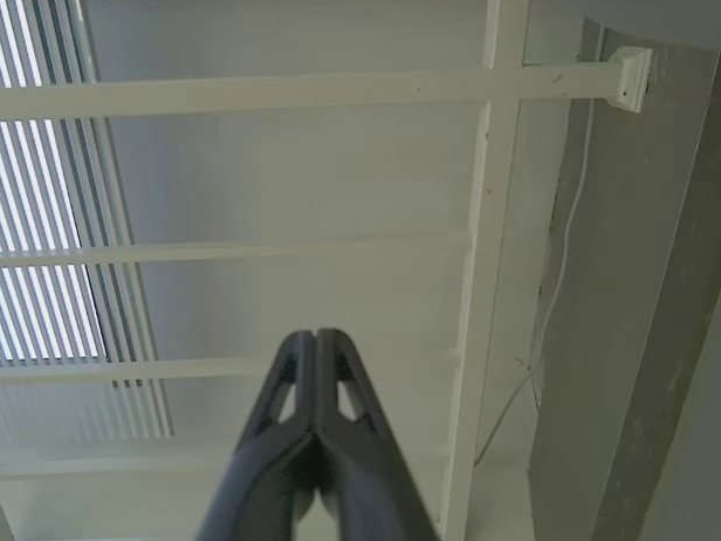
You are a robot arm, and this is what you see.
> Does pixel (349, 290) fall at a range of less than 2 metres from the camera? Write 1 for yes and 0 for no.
1
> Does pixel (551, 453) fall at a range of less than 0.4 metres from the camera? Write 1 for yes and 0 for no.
0
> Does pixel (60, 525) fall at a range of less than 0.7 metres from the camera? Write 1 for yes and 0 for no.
0
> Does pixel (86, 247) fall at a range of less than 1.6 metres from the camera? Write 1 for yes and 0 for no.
1
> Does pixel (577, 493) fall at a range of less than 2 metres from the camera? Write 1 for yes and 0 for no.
1
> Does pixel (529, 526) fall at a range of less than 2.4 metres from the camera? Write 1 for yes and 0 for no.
1
